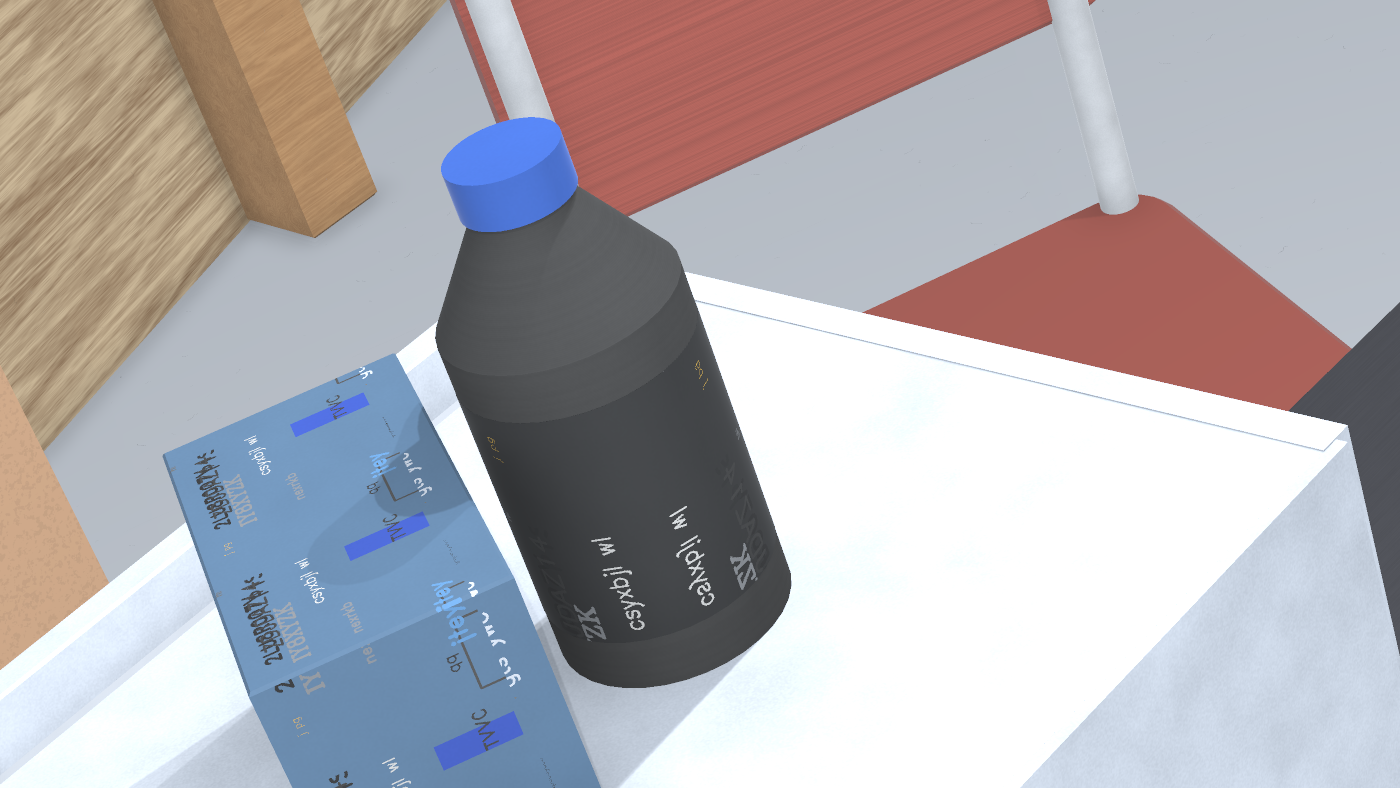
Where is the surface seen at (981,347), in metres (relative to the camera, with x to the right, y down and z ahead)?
(0.078, -0.013, 0.867)

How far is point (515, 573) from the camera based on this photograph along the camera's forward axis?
843 millimetres

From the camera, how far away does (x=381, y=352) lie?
131.61 inches

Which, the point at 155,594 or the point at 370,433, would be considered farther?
the point at 155,594

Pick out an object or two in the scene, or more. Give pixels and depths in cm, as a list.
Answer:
- box [371, 597]: 70.7 cm

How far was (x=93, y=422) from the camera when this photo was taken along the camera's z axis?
11.168 feet

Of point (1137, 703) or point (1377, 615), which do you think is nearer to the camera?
point (1137, 703)

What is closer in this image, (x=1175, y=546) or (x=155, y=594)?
(x=1175, y=546)

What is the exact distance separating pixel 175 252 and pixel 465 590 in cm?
293.9

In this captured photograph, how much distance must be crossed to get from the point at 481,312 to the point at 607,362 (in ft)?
0.11

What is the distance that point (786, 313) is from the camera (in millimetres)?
912

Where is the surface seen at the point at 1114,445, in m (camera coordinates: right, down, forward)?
(0.108, 0.013, 0.810)

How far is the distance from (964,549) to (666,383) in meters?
0.10

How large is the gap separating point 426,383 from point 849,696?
0.889 feet

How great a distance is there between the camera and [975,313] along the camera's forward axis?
2179mm

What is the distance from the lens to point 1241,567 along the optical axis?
2.489 ft

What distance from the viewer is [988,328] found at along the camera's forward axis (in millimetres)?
2158

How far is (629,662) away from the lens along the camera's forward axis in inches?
30.72
